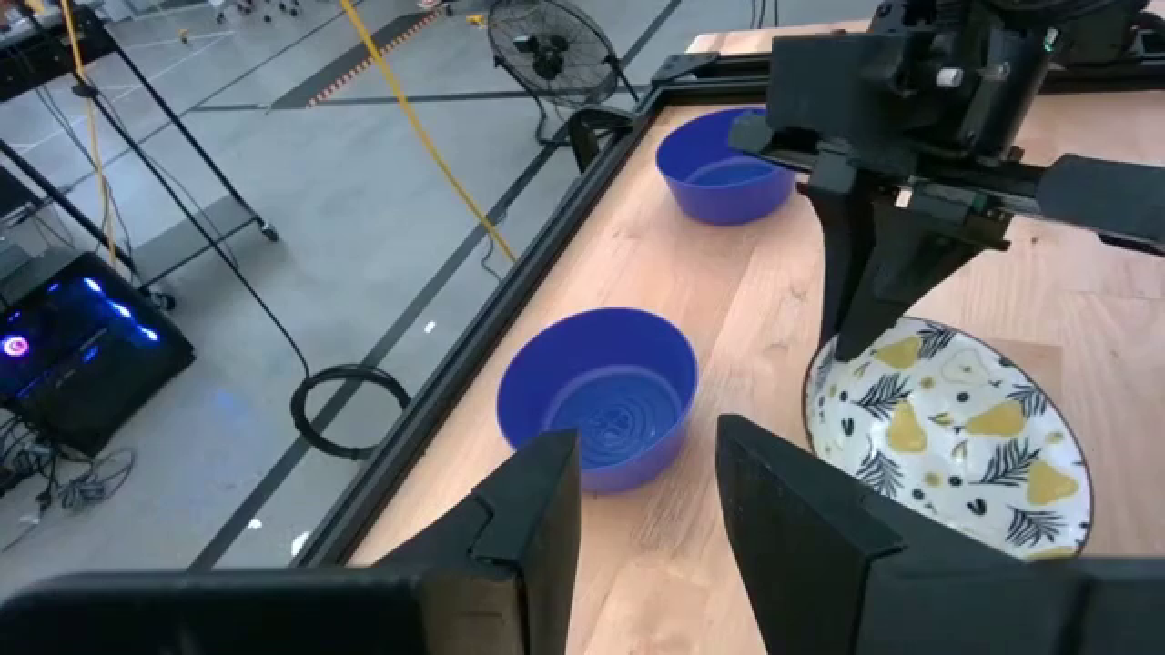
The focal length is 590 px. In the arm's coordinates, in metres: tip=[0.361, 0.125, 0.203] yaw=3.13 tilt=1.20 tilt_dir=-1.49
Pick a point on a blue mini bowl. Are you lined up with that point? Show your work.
Blue mini bowl: pixel (730, 188)
Spot straight below the gripper: below the picture
Gap right in the picture ≈ 0.064 m
Gap up in the picture ≈ 0.342 m
Picture right, in the arm's axes = (cos(yaw), sin(yaw)) = (cos(3.13), sin(3.13)) = (-1.000, 0.012)
Picture up, in the arm's axes = (-sin(yaw), cos(yaw)) = (-0.012, -1.000)
Move = gap right * picture right + gap up * picture up = 0.064 * (-1.000, 0.012) + 0.342 * (-0.012, -1.000) = (-0.068, -0.341) m
New position = tip + move = (0.361, 0.125) + (-0.068, -0.341) = (0.293, -0.216) m
Length of the move = sqrt((-0.068)^2 + (-0.341)^2) = 0.348 m
Lined up (within 0.02 m)? 0.348 >= 0.02, so no
